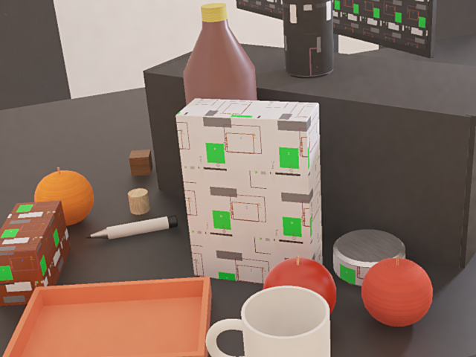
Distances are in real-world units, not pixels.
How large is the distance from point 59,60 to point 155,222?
5.235ft

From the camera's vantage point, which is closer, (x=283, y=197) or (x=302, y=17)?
(x=283, y=197)

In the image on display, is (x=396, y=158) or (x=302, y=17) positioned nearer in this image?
(x=396, y=158)

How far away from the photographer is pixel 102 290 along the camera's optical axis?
31.61 inches

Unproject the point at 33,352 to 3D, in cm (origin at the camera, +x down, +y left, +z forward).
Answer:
(18.6, 21.8, 73.4)

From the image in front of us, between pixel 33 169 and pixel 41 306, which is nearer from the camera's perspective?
pixel 41 306

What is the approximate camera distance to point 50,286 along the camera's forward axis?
807 millimetres

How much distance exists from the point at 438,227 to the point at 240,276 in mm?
244

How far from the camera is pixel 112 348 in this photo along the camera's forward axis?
73.1 centimetres

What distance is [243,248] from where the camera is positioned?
0.811m

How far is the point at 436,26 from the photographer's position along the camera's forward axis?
6.903 feet

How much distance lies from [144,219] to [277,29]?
100.48 inches

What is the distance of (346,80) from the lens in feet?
2.933

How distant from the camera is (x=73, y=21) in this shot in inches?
124.06

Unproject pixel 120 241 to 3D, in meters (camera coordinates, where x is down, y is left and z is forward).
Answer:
(0.086, 0.162, 0.946)

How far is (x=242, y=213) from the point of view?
2.595 feet

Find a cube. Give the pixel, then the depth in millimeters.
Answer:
(140, 162), 1133 millimeters

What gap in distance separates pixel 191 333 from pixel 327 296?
154 mm
